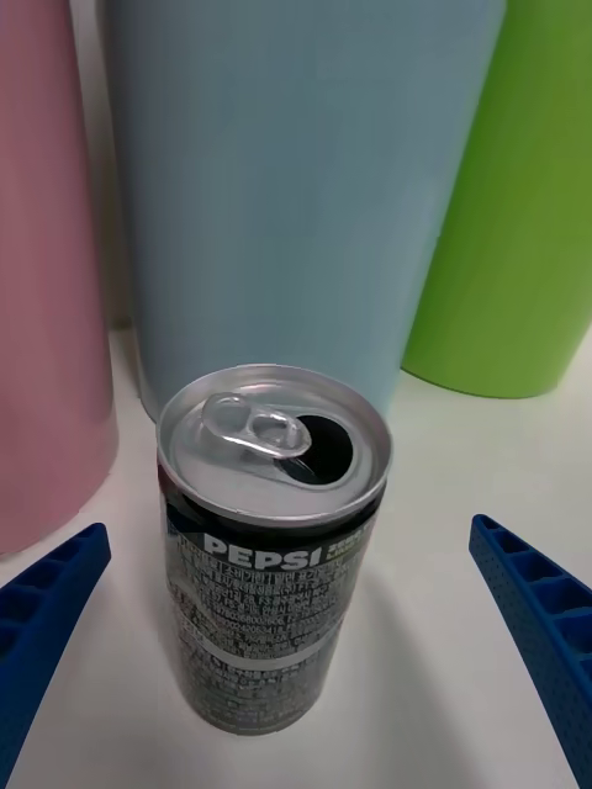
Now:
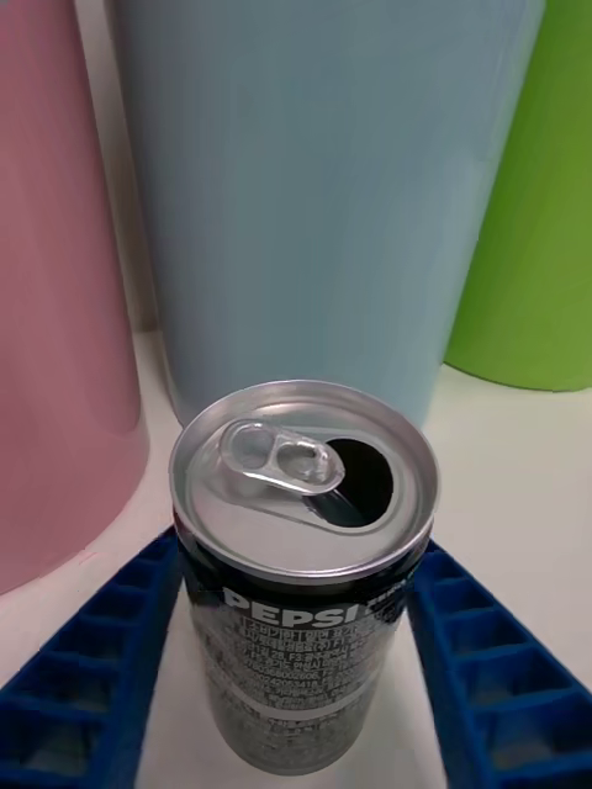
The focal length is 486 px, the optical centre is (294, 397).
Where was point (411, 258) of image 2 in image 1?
[372, 267]
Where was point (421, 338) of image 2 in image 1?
[380, 342]
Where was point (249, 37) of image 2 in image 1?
[233, 62]
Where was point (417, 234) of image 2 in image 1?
[378, 246]
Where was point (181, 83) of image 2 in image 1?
[168, 97]
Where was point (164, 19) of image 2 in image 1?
[155, 39]
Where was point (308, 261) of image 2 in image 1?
[279, 266]
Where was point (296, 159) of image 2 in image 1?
[271, 172]
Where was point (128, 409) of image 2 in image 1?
[102, 400]
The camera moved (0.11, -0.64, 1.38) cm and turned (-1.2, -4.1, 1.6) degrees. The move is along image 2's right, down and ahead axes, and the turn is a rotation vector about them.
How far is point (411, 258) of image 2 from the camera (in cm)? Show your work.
In image 1: (372, 267)
Lens distortion: small
Corrected for the turn = (372, 267) rotated by (1.2, 4.1, -1.6) degrees = (405, 251)
Parallax in y = 251 - 258 = -7 px, too small to triangulate
Depth by eye ≈ 17.5 cm
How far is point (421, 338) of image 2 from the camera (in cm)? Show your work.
In image 1: (380, 342)
Lens distortion: small
Corrected for the turn = (380, 342) rotated by (1.2, 4.1, -1.6) degrees = (415, 328)
Parallax in y = 328 - 338 = -10 px
Pixels from centre = 328 - 397 = -69 px
Depth = (focal length · move down - pixels from centre · move ahead) / parallax = (486 · (-0.64) - (-69) · 1.38) / (-10) = (-311.04 - (-95.22)) / (-10) = -215.82 / (-10) = 21.6 cm
